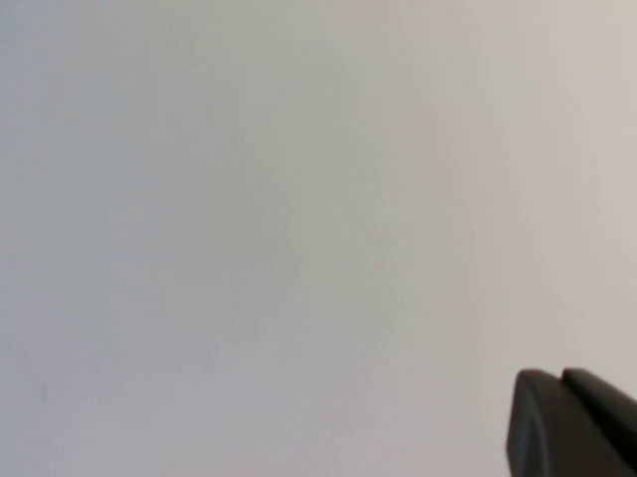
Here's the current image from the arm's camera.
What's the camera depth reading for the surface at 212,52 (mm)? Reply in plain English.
The surface at 212,52 is at a depth of 542 millimeters.
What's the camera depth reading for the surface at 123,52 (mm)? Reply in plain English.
Seen from the camera, the surface at 123,52 lies at a depth of 537 millimeters.
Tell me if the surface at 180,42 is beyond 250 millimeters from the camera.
yes
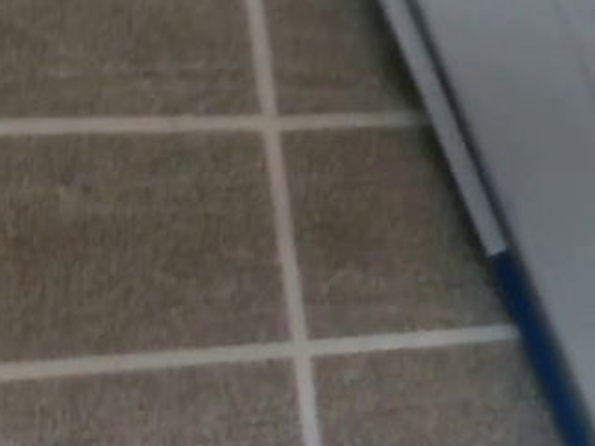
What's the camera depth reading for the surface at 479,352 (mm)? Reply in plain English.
The surface at 479,352 is at a depth of 187 millimeters.
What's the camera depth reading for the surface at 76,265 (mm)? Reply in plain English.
Seen from the camera, the surface at 76,265 lies at a depth of 181 millimeters.
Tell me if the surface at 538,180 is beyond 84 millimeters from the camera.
yes
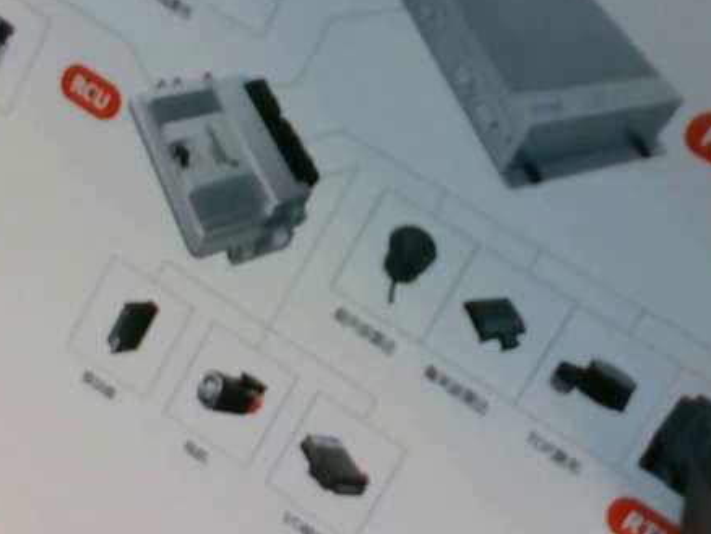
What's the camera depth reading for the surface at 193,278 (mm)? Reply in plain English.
The surface at 193,278 is at a depth of 146 millimeters.
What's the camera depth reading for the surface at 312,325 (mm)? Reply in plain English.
Seen from the camera, the surface at 312,325 lies at a depth of 140 millimeters.
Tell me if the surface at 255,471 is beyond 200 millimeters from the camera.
no
